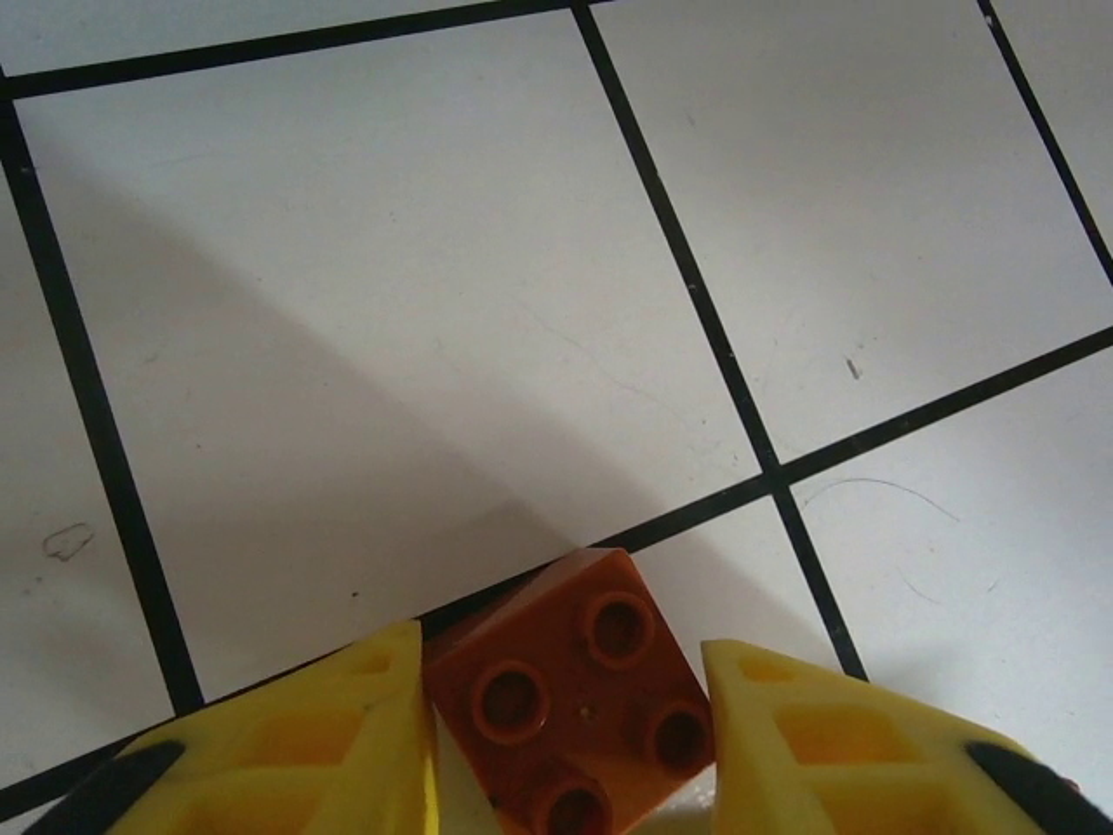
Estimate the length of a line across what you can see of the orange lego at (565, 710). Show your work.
Physical size ≈ 3.0 cm
Edge pixels: (471, 763), (679, 647)
Size in the image = √((679 - 471)² + (763 - 647)²) = 238 px
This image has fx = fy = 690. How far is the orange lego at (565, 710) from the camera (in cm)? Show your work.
Depth = focal length · physical size / size in the image = 690 · 3.0 / 238 = 8.7 cm
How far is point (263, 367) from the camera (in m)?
0.11
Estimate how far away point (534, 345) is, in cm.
11.8
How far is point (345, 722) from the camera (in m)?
0.07
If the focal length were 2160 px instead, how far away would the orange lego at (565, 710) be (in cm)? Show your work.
Depth = focal length · physical size / size in the image = 2160 · 3.0 / 238 = 27.2 cm
